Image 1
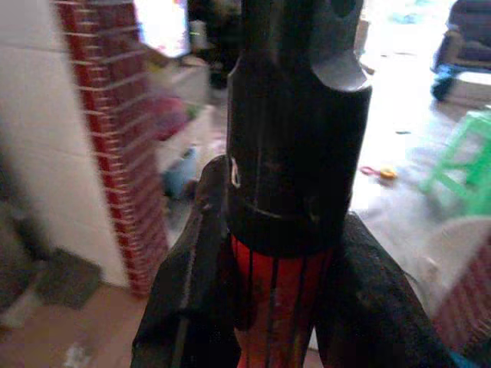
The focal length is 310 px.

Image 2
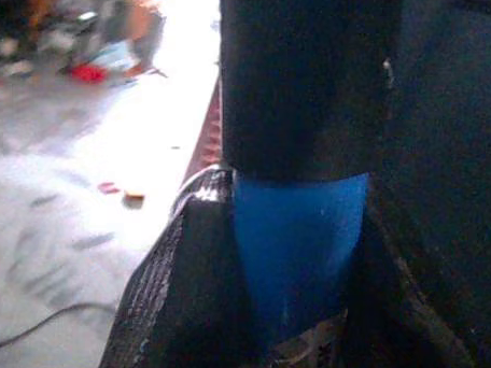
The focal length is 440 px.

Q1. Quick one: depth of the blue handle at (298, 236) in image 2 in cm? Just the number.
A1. 6.3

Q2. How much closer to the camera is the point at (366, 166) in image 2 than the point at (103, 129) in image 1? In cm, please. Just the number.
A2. 55.8

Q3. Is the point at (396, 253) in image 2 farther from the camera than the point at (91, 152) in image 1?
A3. No

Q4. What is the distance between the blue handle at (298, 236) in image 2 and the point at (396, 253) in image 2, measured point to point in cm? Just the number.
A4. 1.5

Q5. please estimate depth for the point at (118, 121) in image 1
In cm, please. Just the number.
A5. 63.8

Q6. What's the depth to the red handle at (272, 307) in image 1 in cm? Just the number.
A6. 6.6

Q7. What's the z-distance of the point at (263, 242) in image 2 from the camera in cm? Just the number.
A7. 6.4

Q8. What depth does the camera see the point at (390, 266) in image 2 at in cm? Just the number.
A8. 6.3

